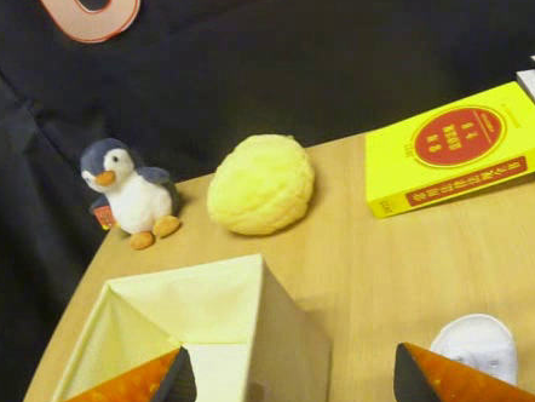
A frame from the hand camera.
Spin the picture half a turn in its own plane. Which side of the plush penguin is the round yellow plush on then, left or right?
Answer: left
If this photo were printed on thin paper and viewed through the back against a light, would the plush penguin appear to the right or left of the round yellow plush?
Answer: right
